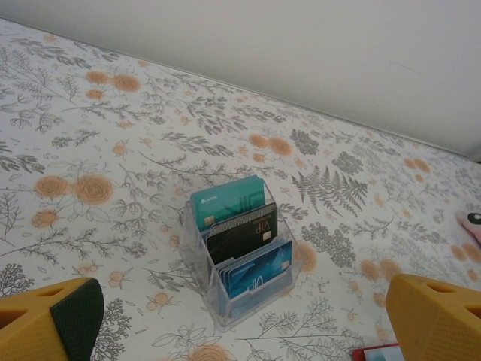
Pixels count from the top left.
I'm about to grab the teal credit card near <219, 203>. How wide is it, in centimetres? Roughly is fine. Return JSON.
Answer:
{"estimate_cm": 3}
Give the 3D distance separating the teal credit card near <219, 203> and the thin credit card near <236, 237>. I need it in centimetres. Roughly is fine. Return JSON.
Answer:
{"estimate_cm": 4}
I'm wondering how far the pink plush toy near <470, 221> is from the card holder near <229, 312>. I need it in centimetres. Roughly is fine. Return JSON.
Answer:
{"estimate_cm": 51}
